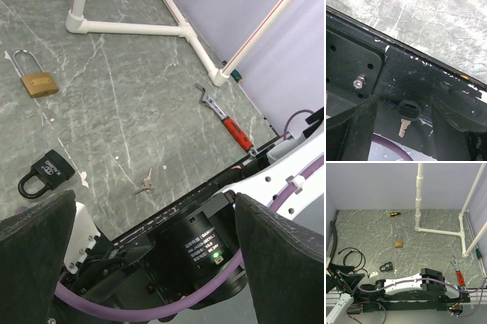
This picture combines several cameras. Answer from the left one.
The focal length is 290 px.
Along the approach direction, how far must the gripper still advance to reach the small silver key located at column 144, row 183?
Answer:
25.9 cm
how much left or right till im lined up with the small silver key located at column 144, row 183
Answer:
3.9 cm to the left
